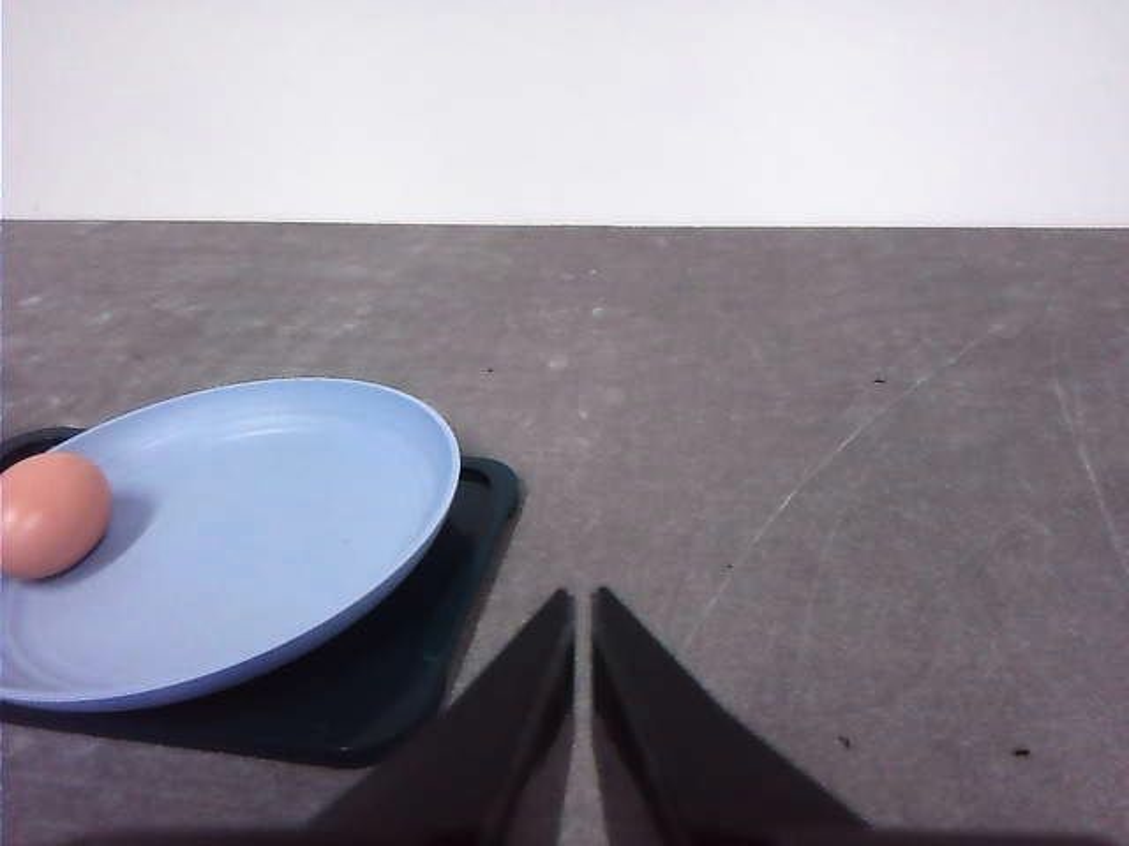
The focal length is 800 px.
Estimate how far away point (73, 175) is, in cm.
74.8
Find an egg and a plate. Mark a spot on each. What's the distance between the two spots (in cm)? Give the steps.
Egg: pixel (57, 497), depth: about 30.9 cm
Plate: pixel (279, 501), depth: about 35.2 cm
Difference in the image plane: about 6.9 cm
Depth difference = 35.2 - 30.9 = 4.3 cm
Distance = sqrt(difference in the image plane^2 + depth difference^2) = sqrt(6.9^2 + 4.3^2) = 8.1 cm
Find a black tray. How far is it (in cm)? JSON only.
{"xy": [336, 709], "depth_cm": 26.1}
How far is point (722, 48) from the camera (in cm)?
62.8
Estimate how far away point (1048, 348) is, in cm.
48.3
